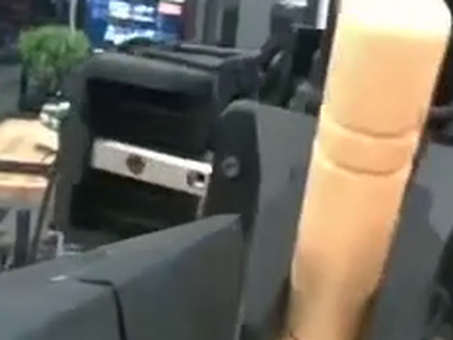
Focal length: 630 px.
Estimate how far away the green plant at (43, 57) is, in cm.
211.4
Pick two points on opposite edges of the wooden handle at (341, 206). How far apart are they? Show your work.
True span: about 1.6 cm
Edges: (303, 199), (397, 217)
Apparent span = sqrt((397 - 303)^2 + (217 - 199)^2) = 96 px
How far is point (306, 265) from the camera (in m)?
0.112
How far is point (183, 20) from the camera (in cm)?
323.2
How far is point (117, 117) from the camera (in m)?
0.197
